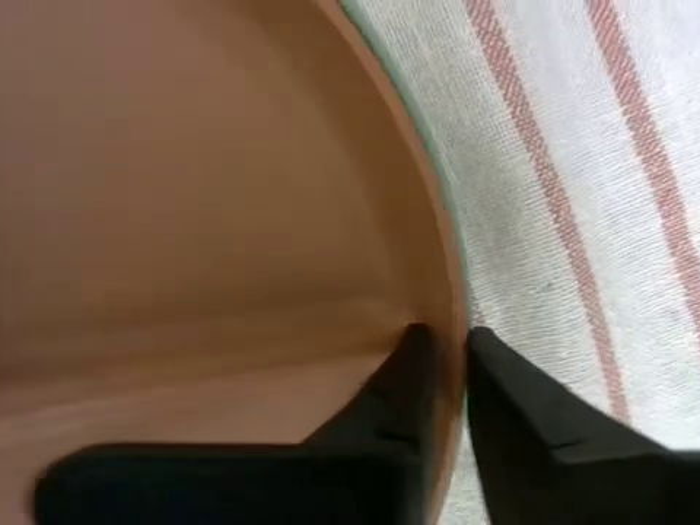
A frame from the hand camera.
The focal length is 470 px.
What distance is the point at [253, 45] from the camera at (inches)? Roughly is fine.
The camera is 4 in from the point at [253, 45].
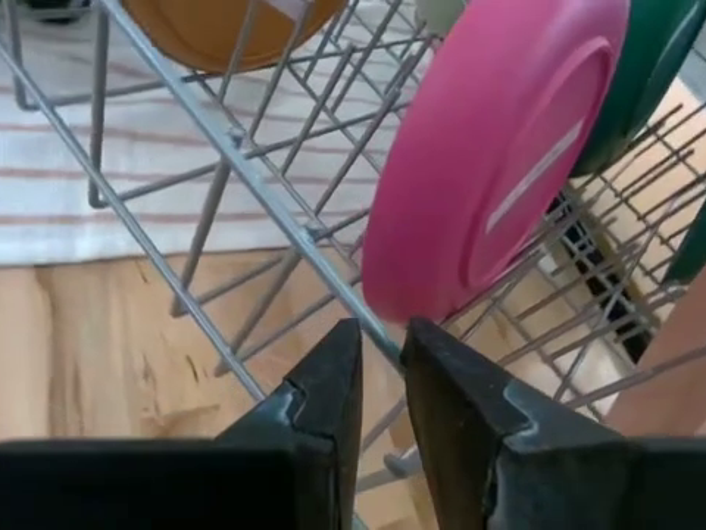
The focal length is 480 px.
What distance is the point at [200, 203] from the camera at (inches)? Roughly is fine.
The camera is 12 in from the point at [200, 203].
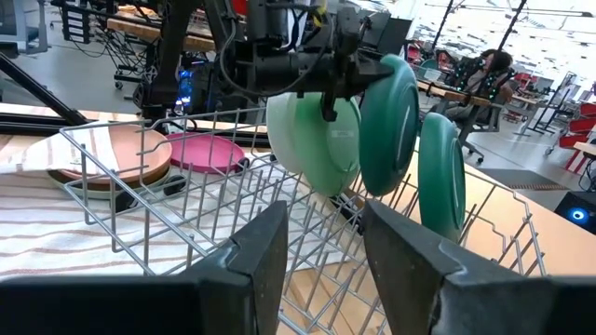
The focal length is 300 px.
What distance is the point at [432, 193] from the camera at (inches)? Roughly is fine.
The camera is 17 in from the point at [432, 193].
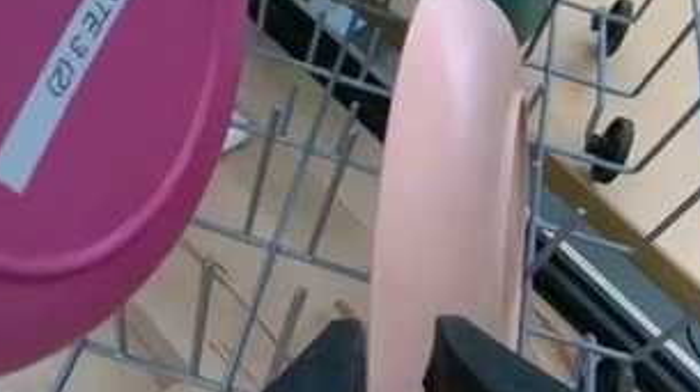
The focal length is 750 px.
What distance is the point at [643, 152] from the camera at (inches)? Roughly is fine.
The camera is 20 in from the point at [643, 152].
